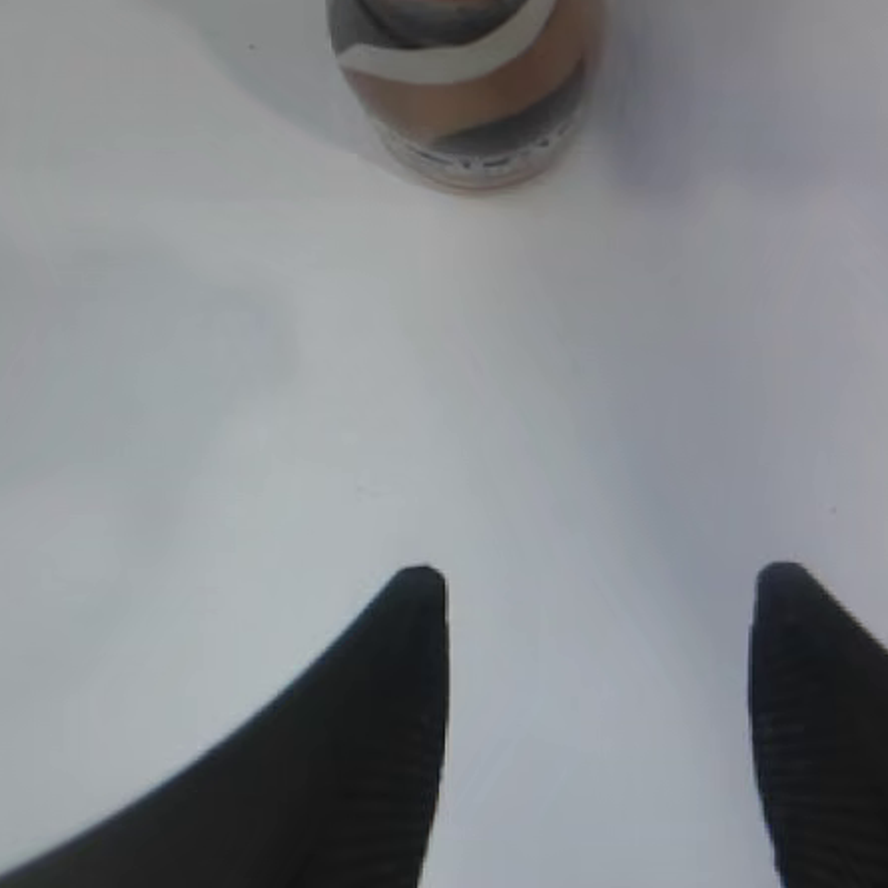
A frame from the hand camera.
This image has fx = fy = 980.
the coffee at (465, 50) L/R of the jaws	left
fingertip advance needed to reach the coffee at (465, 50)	8.4 cm
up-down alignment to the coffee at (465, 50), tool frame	6.4 cm up
